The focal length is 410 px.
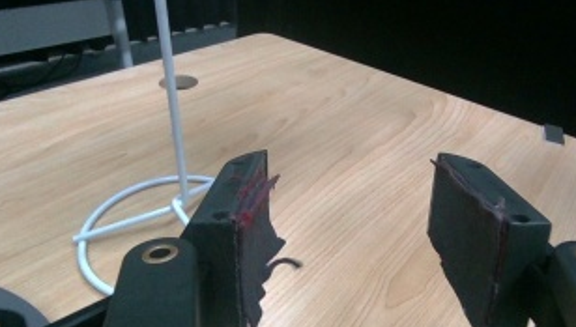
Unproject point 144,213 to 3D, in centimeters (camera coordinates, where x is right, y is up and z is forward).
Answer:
(-10.5, -3.7, 30.5)

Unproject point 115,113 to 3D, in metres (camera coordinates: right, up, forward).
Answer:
(-0.194, 0.057, 0.472)

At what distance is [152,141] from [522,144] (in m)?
0.410

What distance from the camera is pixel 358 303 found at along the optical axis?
267mm

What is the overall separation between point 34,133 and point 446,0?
1224mm

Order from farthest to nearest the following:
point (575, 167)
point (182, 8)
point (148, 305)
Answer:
point (182, 8), point (575, 167), point (148, 305)

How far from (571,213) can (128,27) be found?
94.69 inches

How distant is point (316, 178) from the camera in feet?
1.258

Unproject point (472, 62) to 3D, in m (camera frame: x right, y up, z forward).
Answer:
(0.589, 0.322, 1.263)

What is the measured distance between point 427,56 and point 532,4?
35.5 cm

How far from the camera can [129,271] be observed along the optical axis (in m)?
0.067

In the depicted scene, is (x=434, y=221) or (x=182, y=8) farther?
(x=182, y=8)

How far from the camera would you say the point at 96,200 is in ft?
1.134

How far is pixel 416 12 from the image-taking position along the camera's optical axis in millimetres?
1344

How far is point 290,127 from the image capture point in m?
0.460

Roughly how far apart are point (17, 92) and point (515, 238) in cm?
212.6

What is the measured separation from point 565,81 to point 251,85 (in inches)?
39.35

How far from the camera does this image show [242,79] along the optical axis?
0.566 meters

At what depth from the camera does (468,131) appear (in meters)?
0.471

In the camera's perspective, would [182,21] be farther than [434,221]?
Yes

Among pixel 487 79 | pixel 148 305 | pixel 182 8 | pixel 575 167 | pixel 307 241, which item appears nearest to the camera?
pixel 148 305

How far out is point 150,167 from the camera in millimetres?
386

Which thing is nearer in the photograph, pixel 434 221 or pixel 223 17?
pixel 434 221
